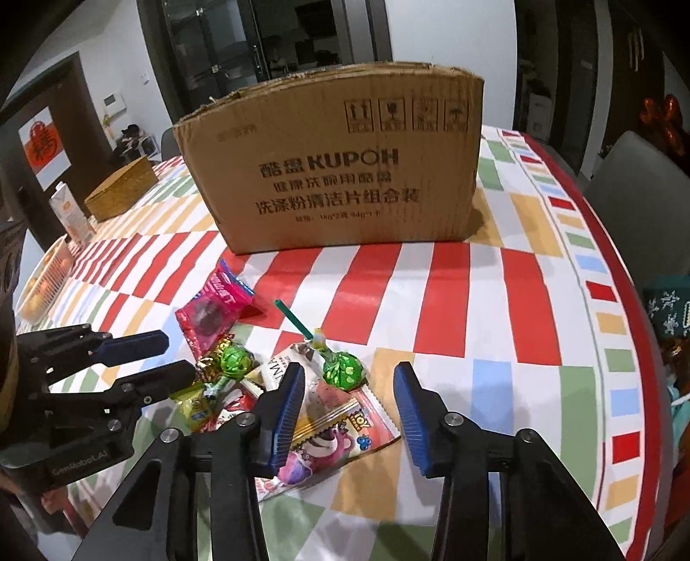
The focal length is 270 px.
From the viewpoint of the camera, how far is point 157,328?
21.7cm

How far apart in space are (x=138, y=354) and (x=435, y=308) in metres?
0.22

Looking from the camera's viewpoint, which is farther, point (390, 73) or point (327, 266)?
point (327, 266)

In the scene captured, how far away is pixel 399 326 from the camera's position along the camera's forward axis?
185 millimetres

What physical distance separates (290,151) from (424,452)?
19.0 cm

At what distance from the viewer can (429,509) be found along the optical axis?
10.9 centimetres

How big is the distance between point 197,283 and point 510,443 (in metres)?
0.28

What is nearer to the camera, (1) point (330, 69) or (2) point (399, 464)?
(2) point (399, 464)

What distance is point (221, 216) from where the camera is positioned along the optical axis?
0.22m

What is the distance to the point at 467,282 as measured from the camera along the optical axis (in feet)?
0.66

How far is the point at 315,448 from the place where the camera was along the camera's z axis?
131 millimetres

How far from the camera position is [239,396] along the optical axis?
16.0cm

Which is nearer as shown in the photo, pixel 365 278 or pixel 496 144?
pixel 365 278

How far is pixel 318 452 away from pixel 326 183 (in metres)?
0.18

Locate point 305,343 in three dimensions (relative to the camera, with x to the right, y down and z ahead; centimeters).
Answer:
(-2.8, 2.9, 16.7)

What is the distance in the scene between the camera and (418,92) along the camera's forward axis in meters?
0.12

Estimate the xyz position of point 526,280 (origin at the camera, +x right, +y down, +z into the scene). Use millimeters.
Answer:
(153, -15, 192)
